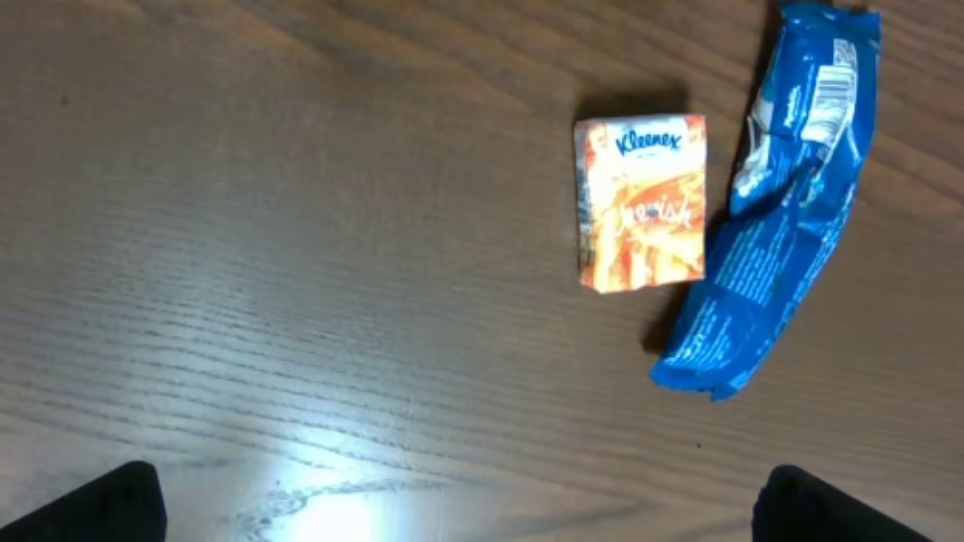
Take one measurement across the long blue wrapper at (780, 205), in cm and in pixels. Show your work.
Real span ≈ 18.9 cm
Edges: (712, 397), (851, 10)
Apparent span = √((851 − 712)² + (397 − 10)²) = 411 px
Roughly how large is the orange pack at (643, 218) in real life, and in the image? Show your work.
Real span ≈ 7.2 cm
Edges: (639, 118), (646, 285)
Apparent span = √((646 − 639)² + (285 − 118)²) = 167 px
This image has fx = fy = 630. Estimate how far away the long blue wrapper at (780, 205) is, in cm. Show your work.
Distance = focal length × real span / apparent span = 630 × 18.9 / 411 = 29.0 cm
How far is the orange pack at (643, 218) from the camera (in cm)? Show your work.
Distance = focal length × real span / apparent span = 630 × 7.2 / 167 = 27.2 cm
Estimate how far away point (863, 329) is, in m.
0.340
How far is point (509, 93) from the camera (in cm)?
27.5
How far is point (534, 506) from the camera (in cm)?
32.4
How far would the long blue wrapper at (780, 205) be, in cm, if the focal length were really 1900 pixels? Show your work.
Distance = focal length × real span / apparent span = 1900 × 18.9 / 411 = 87.4 cm
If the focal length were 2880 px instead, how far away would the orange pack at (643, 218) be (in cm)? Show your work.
Distance = focal length × real span / apparent span = 2880 × 7.2 / 167 = 124.2 cm
